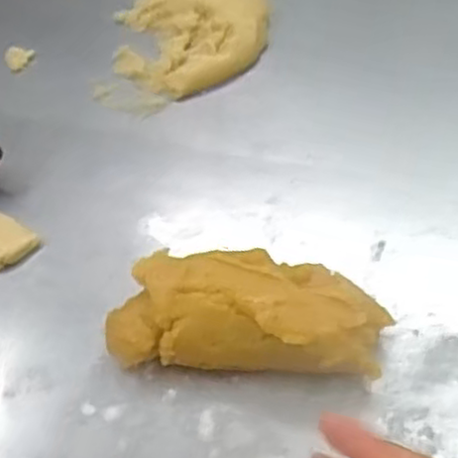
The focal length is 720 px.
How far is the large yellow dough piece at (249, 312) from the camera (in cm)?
47.8
